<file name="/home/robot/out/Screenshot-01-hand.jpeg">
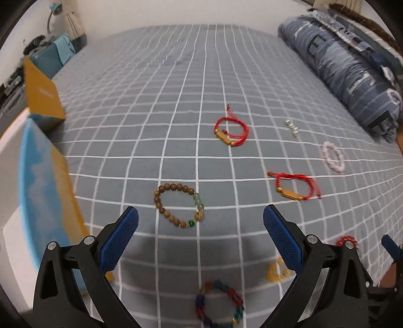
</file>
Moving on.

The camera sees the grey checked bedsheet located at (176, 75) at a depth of 0.38 m.
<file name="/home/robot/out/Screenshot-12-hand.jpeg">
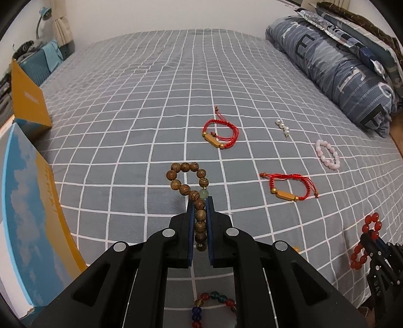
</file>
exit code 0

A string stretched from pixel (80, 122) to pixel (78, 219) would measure 0.22 m.
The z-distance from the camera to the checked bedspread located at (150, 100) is 0.31 m.
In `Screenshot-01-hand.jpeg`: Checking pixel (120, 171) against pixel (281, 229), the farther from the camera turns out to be pixel (120, 171).
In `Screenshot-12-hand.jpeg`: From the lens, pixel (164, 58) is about 0.51 m away.
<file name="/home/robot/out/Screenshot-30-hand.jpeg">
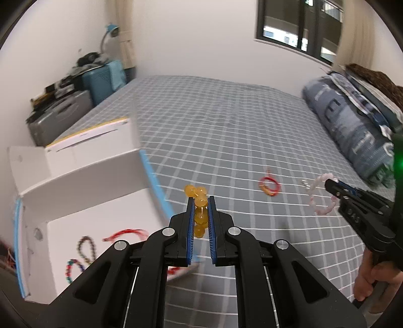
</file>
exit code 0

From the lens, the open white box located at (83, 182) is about 0.25 m away.
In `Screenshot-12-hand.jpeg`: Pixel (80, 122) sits 0.26 m from the camera.
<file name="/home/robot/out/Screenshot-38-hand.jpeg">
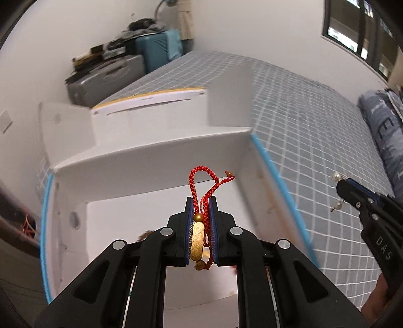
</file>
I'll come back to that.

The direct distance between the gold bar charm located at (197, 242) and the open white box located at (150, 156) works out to 0.16 m.
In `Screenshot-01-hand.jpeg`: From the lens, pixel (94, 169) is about 0.20 m away.
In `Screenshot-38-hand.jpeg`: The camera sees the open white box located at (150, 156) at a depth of 0.21 m.
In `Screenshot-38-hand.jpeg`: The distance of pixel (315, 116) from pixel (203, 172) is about 0.64 m.
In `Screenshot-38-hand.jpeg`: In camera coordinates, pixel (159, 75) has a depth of 0.72 m.
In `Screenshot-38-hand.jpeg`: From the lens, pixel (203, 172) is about 0.28 m away.
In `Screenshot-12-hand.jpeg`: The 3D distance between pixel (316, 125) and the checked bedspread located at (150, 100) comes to 0.40 m.
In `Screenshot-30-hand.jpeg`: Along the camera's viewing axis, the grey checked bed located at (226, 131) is 0.61 m out.
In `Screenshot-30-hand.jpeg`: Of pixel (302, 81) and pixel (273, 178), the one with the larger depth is pixel (302, 81).
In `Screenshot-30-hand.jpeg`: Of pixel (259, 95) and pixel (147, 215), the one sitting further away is pixel (259, 95).
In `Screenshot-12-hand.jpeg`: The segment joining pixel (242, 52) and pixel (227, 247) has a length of 0.82 m.
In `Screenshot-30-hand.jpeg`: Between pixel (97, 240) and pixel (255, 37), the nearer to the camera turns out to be pixel (97, 240).
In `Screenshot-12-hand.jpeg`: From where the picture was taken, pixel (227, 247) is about 0.07 m away.
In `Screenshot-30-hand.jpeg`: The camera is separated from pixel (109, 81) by 0.86 m.
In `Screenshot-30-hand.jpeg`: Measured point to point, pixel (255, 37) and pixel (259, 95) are 0.47 m apart.
